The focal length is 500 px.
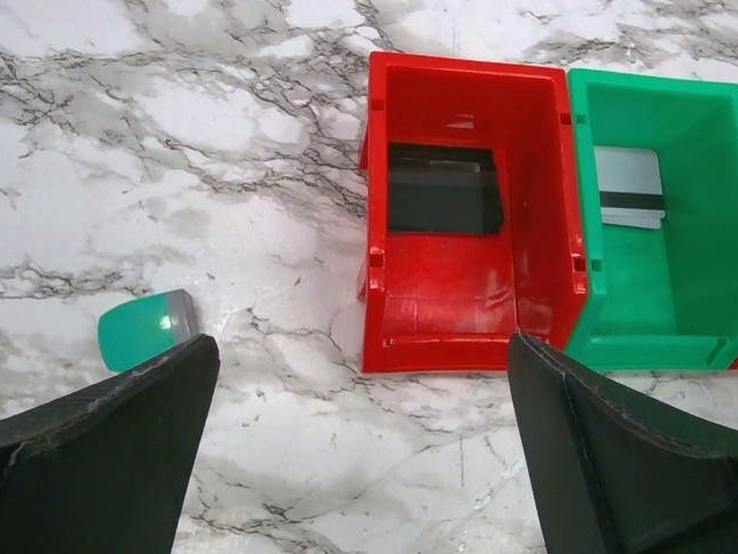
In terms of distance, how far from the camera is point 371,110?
0.899 feet

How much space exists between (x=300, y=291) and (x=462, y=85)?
0.162 metres

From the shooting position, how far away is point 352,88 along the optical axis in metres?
0.366

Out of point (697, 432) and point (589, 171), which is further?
point (589, 171)

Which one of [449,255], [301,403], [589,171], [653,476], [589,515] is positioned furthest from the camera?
[449,255]

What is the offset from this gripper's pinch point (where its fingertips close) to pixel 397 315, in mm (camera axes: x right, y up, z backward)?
(20, -5, -181)

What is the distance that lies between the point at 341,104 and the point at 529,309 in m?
0.196

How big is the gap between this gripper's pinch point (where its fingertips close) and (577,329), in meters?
0.178

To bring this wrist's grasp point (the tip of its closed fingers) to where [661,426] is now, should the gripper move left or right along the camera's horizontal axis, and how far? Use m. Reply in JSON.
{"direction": "right", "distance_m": 0.048}

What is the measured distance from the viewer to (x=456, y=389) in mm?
325

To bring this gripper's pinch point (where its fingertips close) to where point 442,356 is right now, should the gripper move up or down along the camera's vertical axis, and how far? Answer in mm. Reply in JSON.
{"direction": "down", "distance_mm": 25}

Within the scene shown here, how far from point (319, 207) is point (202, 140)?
92 millimetres

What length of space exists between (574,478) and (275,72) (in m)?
0.342

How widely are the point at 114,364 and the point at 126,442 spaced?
0.716ft

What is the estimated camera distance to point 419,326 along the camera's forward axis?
330 millimetres

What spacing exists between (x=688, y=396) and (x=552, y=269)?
0.519 feet

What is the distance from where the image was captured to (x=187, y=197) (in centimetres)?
33.5

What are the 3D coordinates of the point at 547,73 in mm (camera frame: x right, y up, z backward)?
(106, 121, -292)

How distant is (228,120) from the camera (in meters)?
0.350

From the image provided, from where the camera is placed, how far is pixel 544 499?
11.6 centimetres

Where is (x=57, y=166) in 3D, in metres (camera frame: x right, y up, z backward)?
(-0.202, 0.072, -0.331)

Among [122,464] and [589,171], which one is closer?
[122,464]

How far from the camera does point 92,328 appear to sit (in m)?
0.311

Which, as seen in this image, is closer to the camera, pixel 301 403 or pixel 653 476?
pixel 653 476

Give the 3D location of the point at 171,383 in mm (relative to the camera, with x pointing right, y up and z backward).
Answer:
(-46, -25, -117)

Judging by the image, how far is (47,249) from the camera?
0.319 meters

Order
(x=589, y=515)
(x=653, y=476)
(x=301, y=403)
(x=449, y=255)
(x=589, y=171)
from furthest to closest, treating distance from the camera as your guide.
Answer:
(x=449, y=255)
(x=301, y=403)
(x=589, y=171)
(x=589, y=515)
(x=653, y=476)
